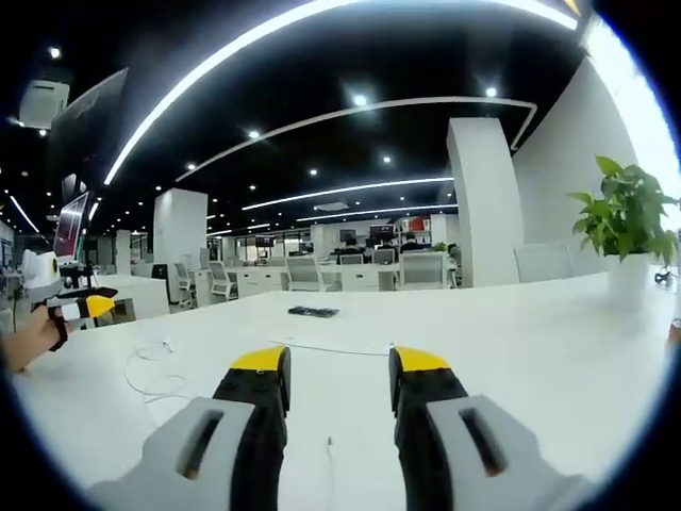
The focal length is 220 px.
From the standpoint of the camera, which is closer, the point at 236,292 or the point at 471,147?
the point at 471,147

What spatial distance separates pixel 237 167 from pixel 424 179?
3.892 metres

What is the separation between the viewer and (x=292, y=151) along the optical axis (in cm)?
363.0

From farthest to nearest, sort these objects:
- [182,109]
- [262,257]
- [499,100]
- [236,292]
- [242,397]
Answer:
1. [262,257]
2. [236,292]
3. [182,109]
4. [499,100]
5. [242,397]

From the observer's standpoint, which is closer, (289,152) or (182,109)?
(182,109)

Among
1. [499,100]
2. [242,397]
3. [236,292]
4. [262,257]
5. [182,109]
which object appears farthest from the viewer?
[262,257]

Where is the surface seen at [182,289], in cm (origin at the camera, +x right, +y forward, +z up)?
(-312.6, 365.5, -71.0)

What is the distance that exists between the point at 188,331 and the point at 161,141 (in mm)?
3824

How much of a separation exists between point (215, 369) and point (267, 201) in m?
5.248

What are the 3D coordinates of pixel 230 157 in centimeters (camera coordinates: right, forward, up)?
(-202.4, 355.5, 179.3)

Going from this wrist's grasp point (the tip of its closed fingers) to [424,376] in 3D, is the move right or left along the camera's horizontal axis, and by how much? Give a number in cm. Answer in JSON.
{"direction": "right", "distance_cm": 2.2}

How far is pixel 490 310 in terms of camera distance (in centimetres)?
53.8

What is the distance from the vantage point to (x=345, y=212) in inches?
197.11

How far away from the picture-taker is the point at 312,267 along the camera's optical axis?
8.450 feet

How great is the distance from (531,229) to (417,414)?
3.645 metres

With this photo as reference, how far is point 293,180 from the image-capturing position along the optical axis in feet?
15.660

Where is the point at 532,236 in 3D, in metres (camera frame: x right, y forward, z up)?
(2.799, 2.354, 0.240)

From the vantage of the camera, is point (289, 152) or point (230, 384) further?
point (289, 152)

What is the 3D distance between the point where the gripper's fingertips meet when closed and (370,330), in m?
0.400

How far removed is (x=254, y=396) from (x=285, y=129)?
339.7cm

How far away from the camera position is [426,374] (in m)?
0.075

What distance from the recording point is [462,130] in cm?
219.6

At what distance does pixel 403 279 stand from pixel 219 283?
278.8cm

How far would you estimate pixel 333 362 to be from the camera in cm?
34.3

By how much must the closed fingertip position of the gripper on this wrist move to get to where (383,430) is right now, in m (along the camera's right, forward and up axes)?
(0.033, 0.041, -0.121)

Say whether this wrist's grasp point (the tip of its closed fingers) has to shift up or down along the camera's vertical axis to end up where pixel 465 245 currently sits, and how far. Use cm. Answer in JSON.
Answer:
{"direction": "up", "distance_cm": 15.7}

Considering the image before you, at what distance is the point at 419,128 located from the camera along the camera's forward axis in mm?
2874
